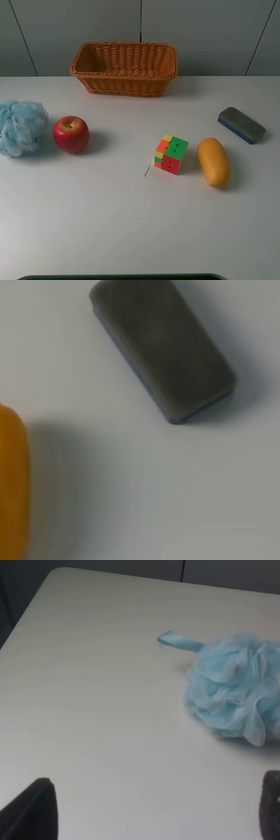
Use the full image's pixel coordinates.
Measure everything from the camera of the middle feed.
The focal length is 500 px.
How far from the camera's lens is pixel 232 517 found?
1.218 feet

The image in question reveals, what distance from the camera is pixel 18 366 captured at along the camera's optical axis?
40.1cm

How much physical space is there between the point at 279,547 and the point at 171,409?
12.7 cm

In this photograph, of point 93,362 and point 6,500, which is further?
point 93,362

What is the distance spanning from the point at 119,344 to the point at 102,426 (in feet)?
0.21

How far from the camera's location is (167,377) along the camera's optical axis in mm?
372

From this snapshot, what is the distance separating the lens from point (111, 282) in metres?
0.39

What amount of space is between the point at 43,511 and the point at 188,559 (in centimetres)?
11.2

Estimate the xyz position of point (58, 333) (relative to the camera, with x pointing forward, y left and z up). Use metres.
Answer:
(0.408, 0.066, 0.069)

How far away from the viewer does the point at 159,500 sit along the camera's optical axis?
0.38 meters

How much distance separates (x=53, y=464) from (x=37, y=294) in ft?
0.46

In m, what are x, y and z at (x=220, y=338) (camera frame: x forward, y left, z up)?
(0.406, -0.063, 0.065)

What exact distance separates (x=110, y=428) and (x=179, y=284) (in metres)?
0.13

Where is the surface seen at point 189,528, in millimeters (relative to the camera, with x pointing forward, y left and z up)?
(370, -36, -80)

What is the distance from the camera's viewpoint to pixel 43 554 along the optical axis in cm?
36.5

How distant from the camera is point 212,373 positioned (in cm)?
37.4

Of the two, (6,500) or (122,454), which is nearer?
(6,500)

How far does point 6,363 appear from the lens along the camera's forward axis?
40.1 cm

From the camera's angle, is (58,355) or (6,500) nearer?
(6,500)

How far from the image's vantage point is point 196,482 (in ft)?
1.24
